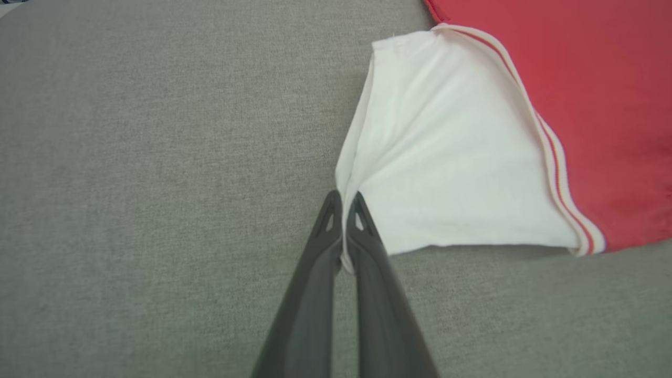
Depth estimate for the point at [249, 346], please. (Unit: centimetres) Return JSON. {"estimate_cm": 12.0}
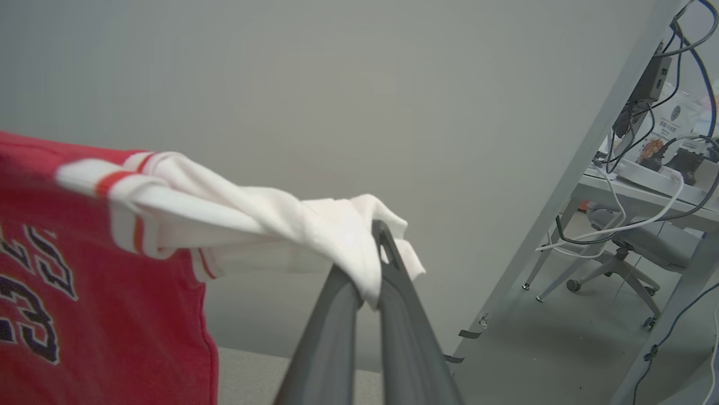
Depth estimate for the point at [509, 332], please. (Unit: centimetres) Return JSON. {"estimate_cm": 124.2}
